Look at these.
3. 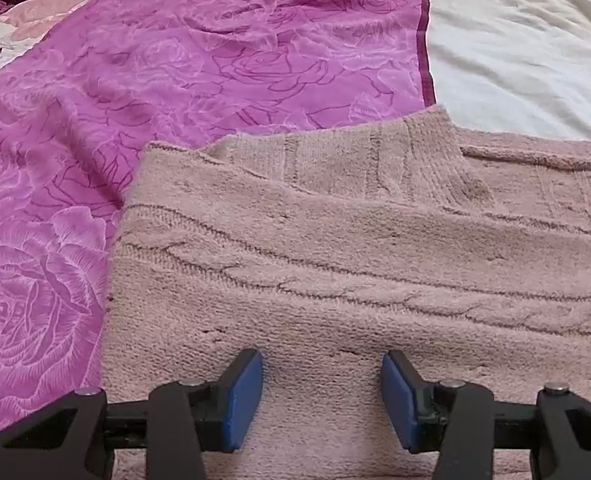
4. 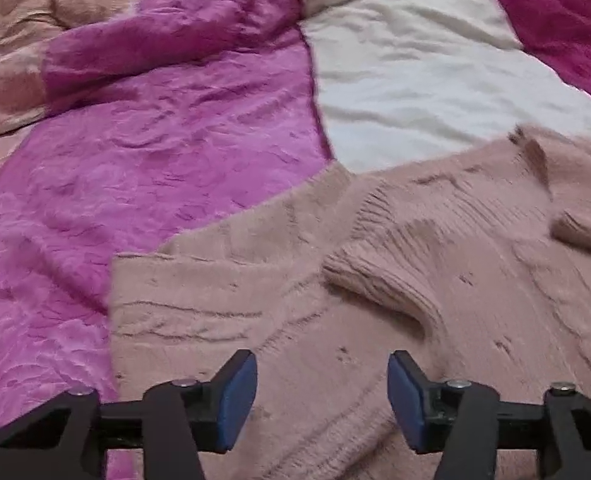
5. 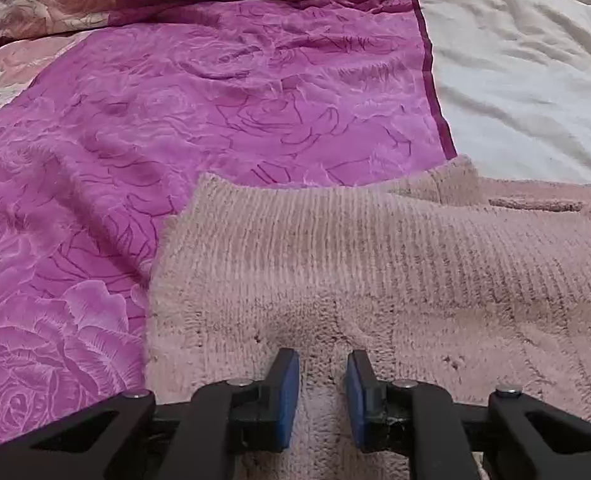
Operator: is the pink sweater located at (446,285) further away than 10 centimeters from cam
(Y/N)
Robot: Y
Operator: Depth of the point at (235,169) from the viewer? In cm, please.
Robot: 29.1 centimeters
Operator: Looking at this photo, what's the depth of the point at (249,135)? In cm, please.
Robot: 32.4 centimeters
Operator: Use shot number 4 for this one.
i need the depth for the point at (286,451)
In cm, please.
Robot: 18.5 centimeters
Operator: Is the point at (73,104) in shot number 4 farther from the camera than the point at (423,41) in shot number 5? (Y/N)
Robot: Y
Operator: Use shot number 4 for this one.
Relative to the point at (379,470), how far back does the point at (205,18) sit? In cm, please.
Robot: 42.4 centimeters
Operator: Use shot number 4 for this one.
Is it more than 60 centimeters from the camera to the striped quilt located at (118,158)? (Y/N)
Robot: N
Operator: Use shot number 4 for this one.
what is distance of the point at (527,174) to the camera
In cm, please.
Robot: 32.0 centimeters
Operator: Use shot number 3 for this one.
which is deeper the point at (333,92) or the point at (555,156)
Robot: the point at (333,92)
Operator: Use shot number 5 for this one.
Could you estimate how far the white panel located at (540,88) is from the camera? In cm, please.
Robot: 37.9 centimeters
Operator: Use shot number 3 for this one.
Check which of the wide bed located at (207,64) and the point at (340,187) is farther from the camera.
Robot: the wide bed located at (207,64)
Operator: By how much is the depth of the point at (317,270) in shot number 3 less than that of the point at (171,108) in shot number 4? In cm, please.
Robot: 35.0 centimeters
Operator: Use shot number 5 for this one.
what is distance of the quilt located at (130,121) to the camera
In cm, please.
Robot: 33.1 centimeters
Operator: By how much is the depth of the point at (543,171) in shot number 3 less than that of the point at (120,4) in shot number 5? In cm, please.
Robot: 27.8 centimeters
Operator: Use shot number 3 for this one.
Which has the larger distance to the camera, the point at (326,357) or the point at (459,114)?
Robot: the point at (459,114)
